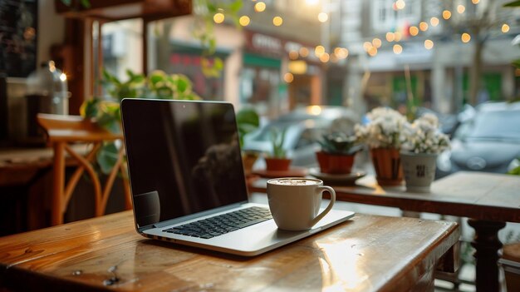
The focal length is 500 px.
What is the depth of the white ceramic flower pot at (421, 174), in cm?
185.4
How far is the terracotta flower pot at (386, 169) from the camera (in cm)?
204.7
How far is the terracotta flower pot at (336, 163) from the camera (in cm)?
200.4
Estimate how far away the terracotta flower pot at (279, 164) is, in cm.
223.0
